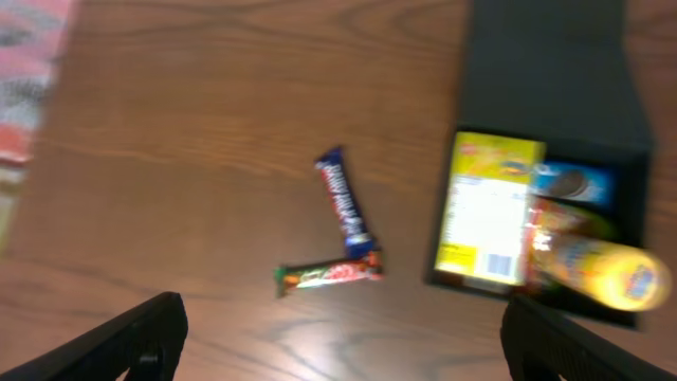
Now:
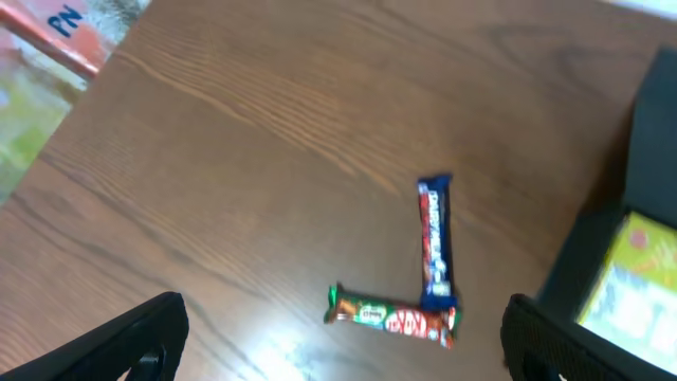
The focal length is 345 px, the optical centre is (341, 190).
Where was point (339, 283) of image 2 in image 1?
[282, 264]
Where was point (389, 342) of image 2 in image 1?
[335, 295]
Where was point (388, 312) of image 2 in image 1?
[323, 271]
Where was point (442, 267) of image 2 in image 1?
[354, 221]
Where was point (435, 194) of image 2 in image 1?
[331, 167]
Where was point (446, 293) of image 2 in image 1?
[362, 240]
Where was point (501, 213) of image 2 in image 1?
[389, 163]
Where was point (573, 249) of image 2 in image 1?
[445, 171]
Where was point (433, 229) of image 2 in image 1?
[337, 194]
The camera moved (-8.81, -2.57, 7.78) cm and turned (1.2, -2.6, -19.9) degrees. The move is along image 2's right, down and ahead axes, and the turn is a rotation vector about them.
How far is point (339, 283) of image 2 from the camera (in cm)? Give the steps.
In image 1: (282, 264)
Lens distortion: small
With the camera's turn undone = (282, 264) rotated by (-1.2, 2.6, 19.9) degrees = (275, 249)
Shift in x = 275 - 339 = -64 px
Pixels from centre = 275 - 341 = -66 px
Depth = (focal length * move right - pixels from centre * move ahead) / shift = (345 * (-8.81) - (-66) * 7.78) / (-64) = (-3039.45 - (-513.48)) / (-64) = -2525.97 / (-64) = 39.5 cm
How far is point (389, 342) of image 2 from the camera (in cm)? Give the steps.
In image 1: (335, 295)
Lens distortion: small
With the camera's turn undone = (335, 295) rotated by (-1.2, 2.6, 19.9) degrees = (314, 297)
Shift in x = 314 - 389 = -75 px
Pixels from centre = 314 - 341 = -27 px
Depth = (focal length * move right - pixels from centre * move ahead) / shift = (345 * (-8.81) - (-27) * 7.78) / (-75) = (-3039.45 - (-210.06)) / (-75) = -2829.39 / (-75) = 37.7 cm
